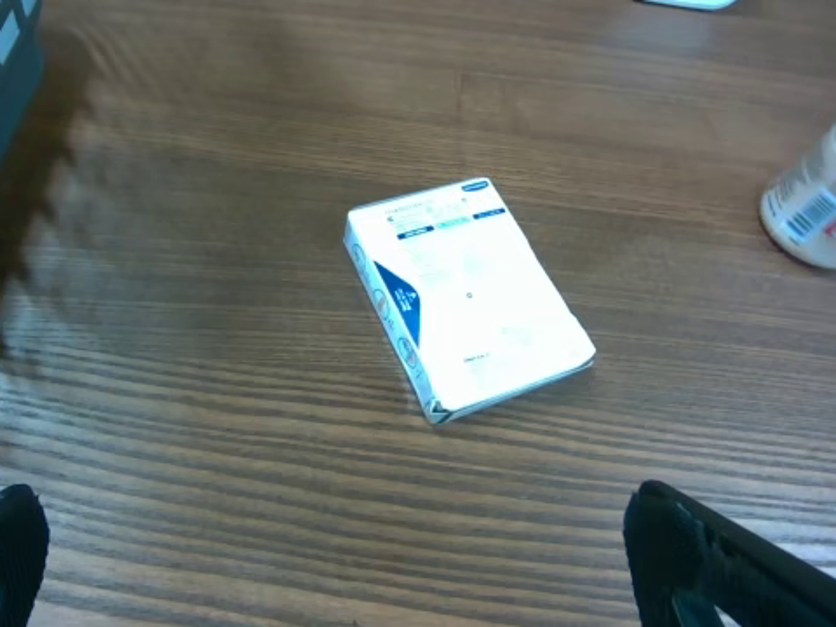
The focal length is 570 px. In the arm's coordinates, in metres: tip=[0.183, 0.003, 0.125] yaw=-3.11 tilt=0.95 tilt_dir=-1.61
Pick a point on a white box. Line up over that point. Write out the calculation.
White box: pixel (486, 333)
Going straight down, the gripper lands at: (299, 572)
Gap right in the image ≈ 0.077 m
Gap up in the image ≈ 0.096 m
Image right, in the arm's axes = (cos(yaw), sin(yaw)) = (cos(-3.11), sin(-3.11)) = (-1.000, -0.032)
Image up, in the arm's axes = (-sin(yaw), cos(yaw)) = (0.032, -1.000)
Move = gap right × image right + gap up × image up = 0.077 × (-1.000, -0.032) + 0.096 × (0.032, -1.000) = (-0.074, -0.098) m
New position = tip + move = (0.183, 0.003) + (-0.074, -0.098) = (0.109, -0.095) m
Length of the move = √((-0.074)² + (-0.098)²) = 0.123 m
Already lined up (within 0.02 m)? 0.123 ≥ 0.02, so no
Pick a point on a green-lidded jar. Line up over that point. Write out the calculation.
Green-lidded jar: pixel (828, 206)
Going straight down, the gripper lands at: (299, 572)
Gap right in the image ≈ 0.264 m
Gap up in the image ≈ 0.172 m
Image right, in the arm's axes = (cos(yaw), sin(yaw)) = (cos(-3.11), sin(-3.11)) = (-1.000, -0.032)
Image up, in the arm's axes = (-sin(yaw), cos(yaw)) = (0.032, -1.000)
Move = gap right × image right + gap up × image up = 0.264 × (-1.000, -0.032) + 0.172 × (0.032, -1.000) = (-0.258, -0.180) m
New position = tip + move = (0.183, 0.003) + (-0.258, -0.180) = (-0.075, -0.177) m
Length of the move = √((-0.258)² + (-0.180)²) = 0.315 m
Already lined up (within 0.02 m)? 0.315 ≥ 0.02, so no
